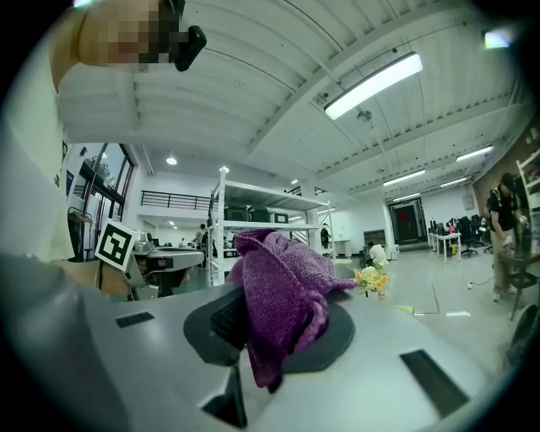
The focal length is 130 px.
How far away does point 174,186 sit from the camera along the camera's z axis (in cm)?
571.6

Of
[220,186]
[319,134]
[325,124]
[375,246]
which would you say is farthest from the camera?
[375,246]

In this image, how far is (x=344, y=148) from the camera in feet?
7.113

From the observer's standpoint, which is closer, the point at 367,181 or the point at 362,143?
the point at 362,143

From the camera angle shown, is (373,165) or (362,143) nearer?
(362,143)

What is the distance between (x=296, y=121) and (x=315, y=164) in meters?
1.336

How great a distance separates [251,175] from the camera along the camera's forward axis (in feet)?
19.253

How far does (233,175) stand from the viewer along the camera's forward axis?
5487mm

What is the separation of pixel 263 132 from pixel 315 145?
1.063 meters

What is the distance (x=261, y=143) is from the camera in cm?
178.7

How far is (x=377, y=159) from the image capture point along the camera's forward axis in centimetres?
235.9

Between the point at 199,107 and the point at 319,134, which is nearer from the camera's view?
the point at 199,107

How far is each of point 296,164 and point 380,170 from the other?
2.463 m

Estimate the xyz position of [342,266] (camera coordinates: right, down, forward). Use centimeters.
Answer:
(121.8, 85.6, 189.7)

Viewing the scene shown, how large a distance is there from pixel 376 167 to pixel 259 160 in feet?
9.975

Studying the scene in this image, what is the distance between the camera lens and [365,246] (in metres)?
4.251

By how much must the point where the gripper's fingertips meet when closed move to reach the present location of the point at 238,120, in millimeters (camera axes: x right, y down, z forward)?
(-453, -1412, 1434)

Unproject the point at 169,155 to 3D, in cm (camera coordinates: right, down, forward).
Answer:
(-442.0, -260.7, 438.1)

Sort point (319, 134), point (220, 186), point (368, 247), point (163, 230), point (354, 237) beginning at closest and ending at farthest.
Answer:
1. point (220, 186)
2. point (319, 134)
3. point (368, 247)
4. point (354, 237)
5. point (163, 230)

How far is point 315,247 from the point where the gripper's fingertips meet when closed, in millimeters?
2675

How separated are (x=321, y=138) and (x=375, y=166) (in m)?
1.953

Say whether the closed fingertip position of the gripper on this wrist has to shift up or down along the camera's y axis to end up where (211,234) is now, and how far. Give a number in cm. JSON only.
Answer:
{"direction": "down", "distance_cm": 19.5}

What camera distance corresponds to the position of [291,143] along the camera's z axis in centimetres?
210.2

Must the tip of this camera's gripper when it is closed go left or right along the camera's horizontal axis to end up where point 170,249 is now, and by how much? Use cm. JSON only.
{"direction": "left", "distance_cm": 20.4}

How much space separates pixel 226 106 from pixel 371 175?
4.034 metres

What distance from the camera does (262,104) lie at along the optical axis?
4.332 ft

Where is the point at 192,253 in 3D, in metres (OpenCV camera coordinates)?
(-0.150, 0.074, 0.218)
